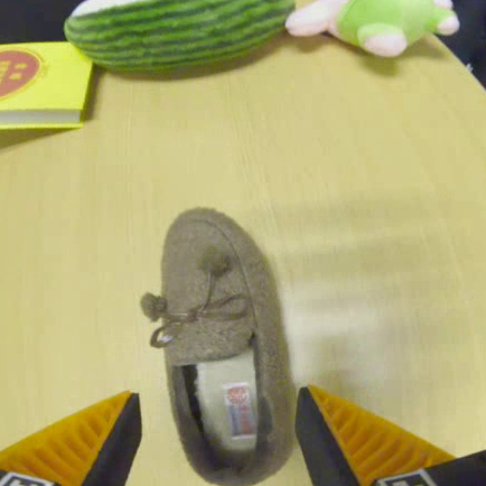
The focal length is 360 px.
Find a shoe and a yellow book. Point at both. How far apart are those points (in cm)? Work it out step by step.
Shoe: pixel (217, 333), depth ≈ 22.4 cm
Yellow book: pixel (3, 86), depth ≈ 38.5 cm
Difference in the image plane ≈ 43.5 cm
Depth difference = 38.5 − 22.4 = 16.1 cm
Straight-line distance = √(difference in the image plane² + depth difference²) = √(43.5² + 16.1²) = 46.4 cm
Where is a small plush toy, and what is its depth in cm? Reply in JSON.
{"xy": [376, 8], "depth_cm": 26.7}
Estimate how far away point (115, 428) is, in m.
0.112
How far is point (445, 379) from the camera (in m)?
0.228
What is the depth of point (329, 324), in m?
0.273
